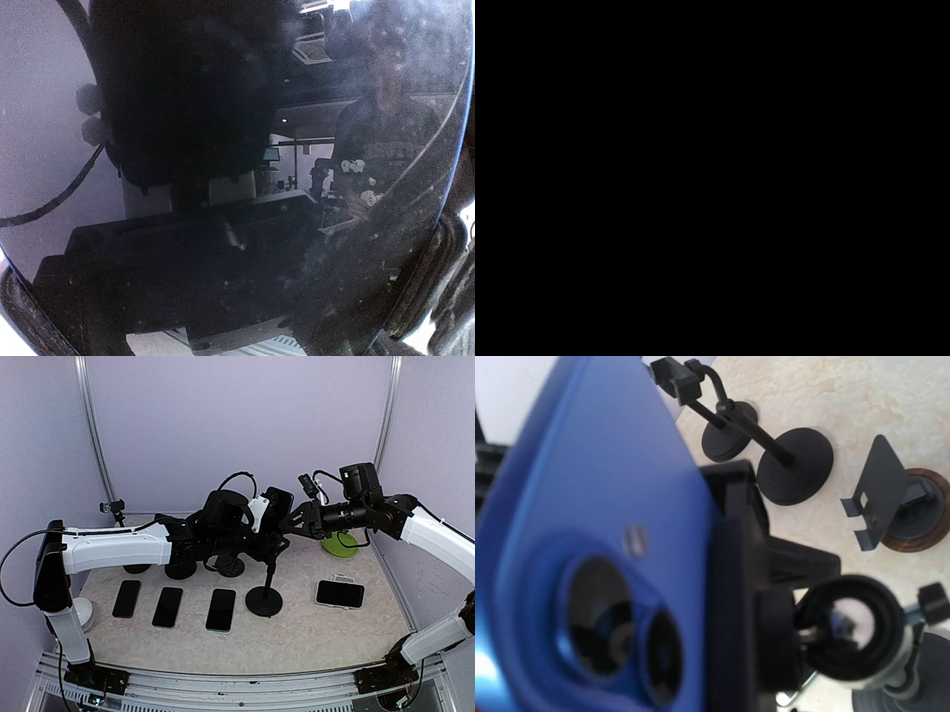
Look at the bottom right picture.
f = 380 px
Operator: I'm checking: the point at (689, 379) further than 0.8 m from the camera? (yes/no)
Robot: no
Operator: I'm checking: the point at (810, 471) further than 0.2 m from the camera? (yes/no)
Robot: yes
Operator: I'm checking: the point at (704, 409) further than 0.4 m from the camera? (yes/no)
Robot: yes
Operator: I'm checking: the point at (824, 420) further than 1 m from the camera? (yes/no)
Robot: no
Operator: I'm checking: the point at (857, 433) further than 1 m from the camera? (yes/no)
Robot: no
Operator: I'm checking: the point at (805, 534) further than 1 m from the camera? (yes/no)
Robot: no
